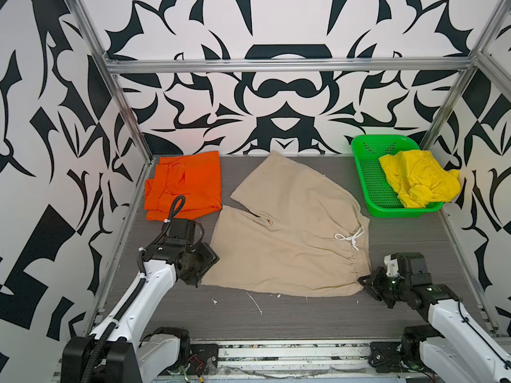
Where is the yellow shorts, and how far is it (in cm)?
(419, 180), 100.5 cm
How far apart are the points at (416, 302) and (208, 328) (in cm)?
55.5
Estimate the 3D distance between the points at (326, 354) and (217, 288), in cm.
36.0
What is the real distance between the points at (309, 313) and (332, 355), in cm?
11.7
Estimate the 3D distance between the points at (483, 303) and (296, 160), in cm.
80.7
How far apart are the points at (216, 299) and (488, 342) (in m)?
0.65
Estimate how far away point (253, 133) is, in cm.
119.5
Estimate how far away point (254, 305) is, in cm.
84.9
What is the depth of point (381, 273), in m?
0.78
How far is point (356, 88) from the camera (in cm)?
104.9
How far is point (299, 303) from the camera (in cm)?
85.4
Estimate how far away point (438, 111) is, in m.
1.12
